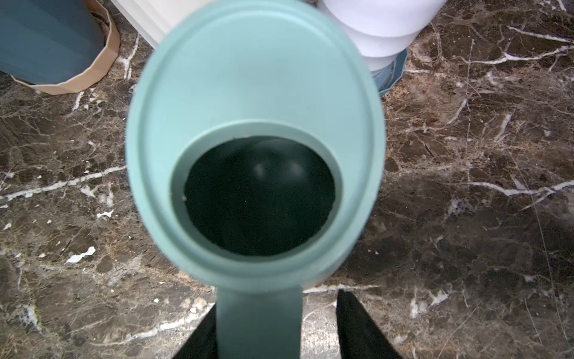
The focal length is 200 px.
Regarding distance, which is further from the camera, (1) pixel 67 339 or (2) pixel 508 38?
(2) pixel 508 38

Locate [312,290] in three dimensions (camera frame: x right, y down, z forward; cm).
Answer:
(2.9, 10.0, 20.5)

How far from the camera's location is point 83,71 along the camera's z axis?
0.242m

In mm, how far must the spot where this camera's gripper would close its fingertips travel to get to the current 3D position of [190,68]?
95

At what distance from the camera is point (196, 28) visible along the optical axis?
0.061 m

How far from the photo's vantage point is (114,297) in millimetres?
206

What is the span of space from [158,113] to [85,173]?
0.258 metres

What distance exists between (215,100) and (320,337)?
21.9 centimetres

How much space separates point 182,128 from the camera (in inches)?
2.41

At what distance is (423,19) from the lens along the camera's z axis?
171 mm

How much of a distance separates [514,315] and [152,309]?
363 mm

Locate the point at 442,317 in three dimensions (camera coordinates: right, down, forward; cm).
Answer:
(15.9, 12.3, 20.0)

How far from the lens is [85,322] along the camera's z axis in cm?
20.1

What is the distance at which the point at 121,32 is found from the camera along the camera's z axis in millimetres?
276

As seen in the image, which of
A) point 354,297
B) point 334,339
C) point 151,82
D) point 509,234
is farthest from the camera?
point 509,234

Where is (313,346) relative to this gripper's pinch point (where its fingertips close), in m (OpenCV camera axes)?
(0.028, 0.095, 0.099)

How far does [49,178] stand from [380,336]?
0.351 m

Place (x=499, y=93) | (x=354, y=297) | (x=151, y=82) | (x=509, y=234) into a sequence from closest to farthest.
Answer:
1. (x=151, y=82)
2. (x=354, y=297)
3. (x=509, y=234)
4. (x=499, y=93)

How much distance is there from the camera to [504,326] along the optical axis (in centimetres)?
19.8

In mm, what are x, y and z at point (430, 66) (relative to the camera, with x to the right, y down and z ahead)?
(192, -143, 262)

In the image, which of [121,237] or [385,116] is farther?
[385,116]

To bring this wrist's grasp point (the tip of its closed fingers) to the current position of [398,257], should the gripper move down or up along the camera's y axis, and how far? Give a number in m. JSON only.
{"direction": "down", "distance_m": 0.021}

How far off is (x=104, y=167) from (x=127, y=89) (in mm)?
97

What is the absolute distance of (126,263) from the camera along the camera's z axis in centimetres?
21.2

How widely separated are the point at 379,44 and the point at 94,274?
14.18 inches

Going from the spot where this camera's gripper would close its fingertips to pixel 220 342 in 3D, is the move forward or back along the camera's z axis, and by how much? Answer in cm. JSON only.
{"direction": "back", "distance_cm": 3.3}

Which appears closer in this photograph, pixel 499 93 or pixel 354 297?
pixel 354 297
